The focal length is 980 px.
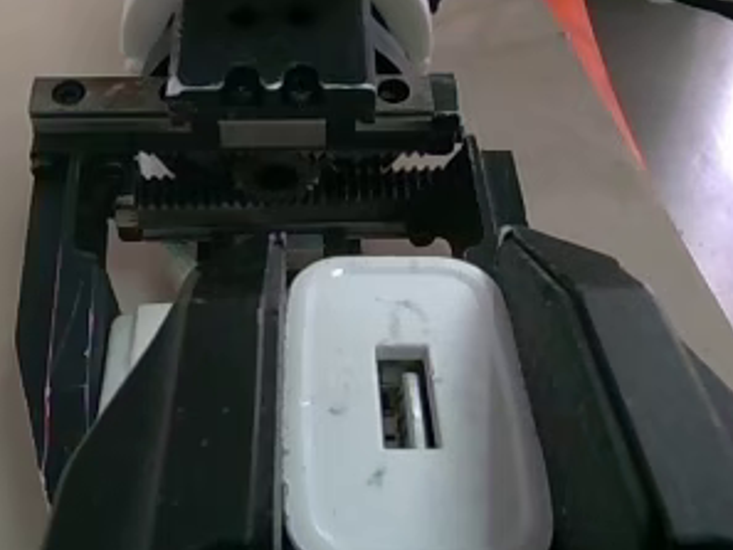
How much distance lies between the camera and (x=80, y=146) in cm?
16.5

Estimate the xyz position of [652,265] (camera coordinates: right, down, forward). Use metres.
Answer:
(0.064, -0.003, 0.224)

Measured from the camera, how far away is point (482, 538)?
7.4cm

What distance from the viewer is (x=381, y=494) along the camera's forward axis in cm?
7.5

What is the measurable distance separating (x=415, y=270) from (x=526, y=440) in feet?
0.066

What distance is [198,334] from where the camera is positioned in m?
0.076

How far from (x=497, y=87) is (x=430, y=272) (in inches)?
8.11

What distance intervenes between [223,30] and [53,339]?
5.8 centimetres

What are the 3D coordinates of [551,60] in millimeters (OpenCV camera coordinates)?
(55, -65, 293)

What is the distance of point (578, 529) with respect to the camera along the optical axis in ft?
0.234

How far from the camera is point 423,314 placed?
0.088m

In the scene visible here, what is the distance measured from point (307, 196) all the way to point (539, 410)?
0.112 meters

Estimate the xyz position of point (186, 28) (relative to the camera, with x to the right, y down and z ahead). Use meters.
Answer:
(-0.031, -0.042, 0.162)

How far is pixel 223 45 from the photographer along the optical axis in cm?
16.0

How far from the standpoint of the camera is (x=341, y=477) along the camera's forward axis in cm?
7.5

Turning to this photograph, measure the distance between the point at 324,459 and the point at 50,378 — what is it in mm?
86

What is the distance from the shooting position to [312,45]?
16.2cm

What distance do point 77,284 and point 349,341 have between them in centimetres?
8.5
